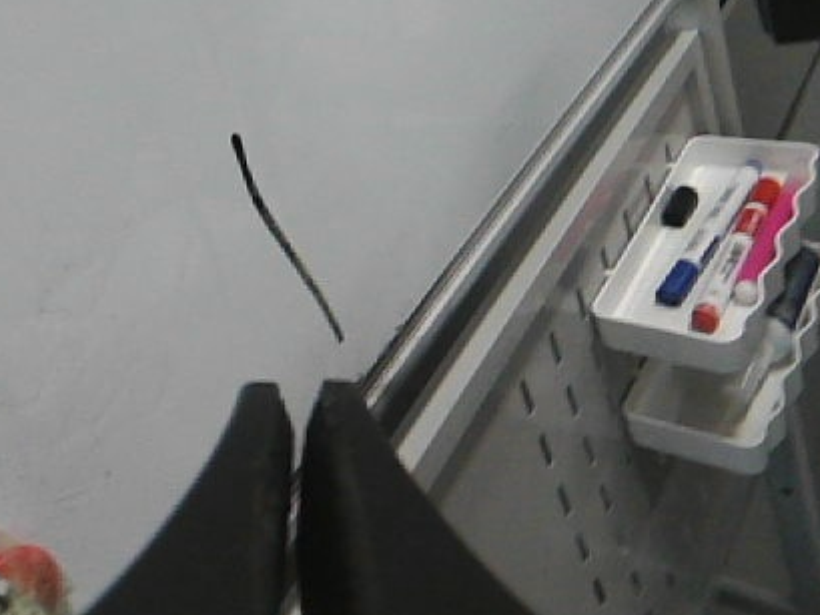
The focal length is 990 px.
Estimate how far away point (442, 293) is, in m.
0.457
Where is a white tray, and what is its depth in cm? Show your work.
Pixel: (632, 323)
Edges: (643, 218), (780, 274)
Size in pixels = sqrt((780 - 643)**2 + (274 - 218)**2) = 148 px
Real size ~ 9.2 cm
Depth = focal length * real size / size in pixels = 990 * 9.2 / 148 = 61.5 cm
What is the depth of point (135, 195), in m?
0.320
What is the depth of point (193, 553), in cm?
7.7
